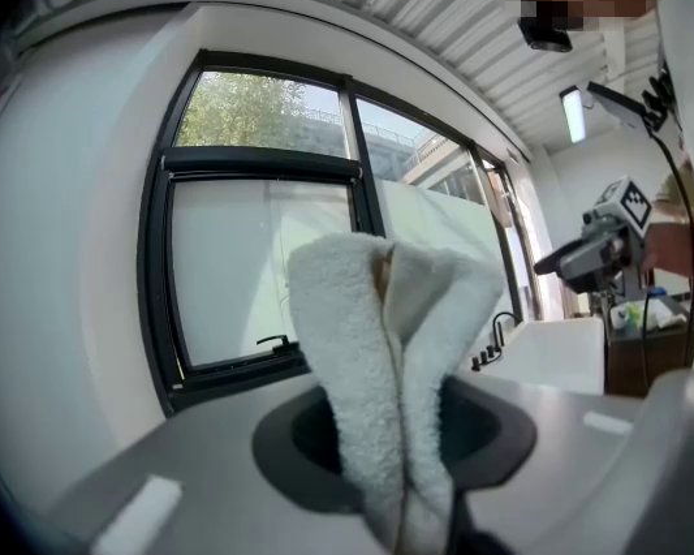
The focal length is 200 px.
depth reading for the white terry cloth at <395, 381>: 7.6 cm
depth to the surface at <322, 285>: 8.1 cm
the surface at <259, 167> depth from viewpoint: 64.1 cm
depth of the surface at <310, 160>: 70.4 cm
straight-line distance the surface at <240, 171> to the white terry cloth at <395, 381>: 80.4 cm
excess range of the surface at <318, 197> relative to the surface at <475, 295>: 66.2 cm
